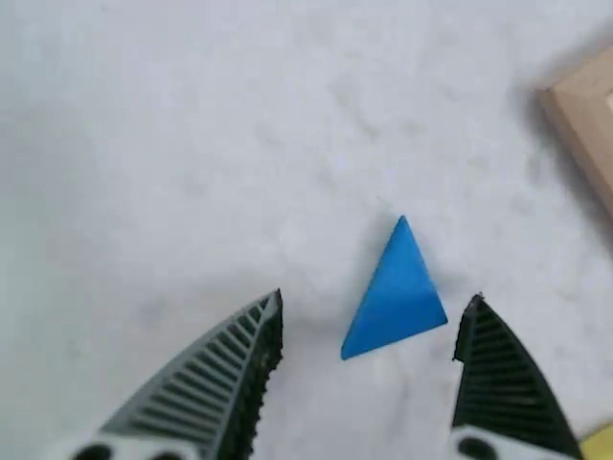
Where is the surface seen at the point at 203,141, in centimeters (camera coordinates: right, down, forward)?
(-2.9, -2.6, 12.4)

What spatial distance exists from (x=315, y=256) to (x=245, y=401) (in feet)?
0.168

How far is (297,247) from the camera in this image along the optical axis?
0.431 feet

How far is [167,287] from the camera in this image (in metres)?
0.139

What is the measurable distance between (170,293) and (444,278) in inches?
3.40

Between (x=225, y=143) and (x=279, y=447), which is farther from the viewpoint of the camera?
(x=279, y=447)

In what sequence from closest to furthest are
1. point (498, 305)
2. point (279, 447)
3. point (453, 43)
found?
point (453, 43) < point (498, 305) < point (279, 447)

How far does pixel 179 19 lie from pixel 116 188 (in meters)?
0.051

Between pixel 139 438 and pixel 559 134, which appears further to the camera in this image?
pixel 559 134

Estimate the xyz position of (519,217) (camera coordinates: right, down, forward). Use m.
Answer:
(0.061, -0.004, 0.124)

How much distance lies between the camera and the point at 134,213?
0.132 metres

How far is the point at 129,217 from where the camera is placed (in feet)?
0.434

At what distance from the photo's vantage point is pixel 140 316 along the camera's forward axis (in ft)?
0.468

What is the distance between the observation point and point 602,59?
0.107 m

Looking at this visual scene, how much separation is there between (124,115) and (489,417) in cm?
11.8

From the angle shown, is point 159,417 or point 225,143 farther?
point 225,143

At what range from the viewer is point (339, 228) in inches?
5.06

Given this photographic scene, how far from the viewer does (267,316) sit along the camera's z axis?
11.0 centimetres

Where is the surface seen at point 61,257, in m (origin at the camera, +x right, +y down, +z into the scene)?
(-0.078, 0.008, 0.138)

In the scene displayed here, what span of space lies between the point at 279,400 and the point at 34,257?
0.304 feet

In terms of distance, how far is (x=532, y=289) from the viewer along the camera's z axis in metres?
0.130

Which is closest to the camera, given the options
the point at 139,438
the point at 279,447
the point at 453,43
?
the point at 139,438

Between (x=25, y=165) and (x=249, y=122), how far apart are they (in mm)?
69
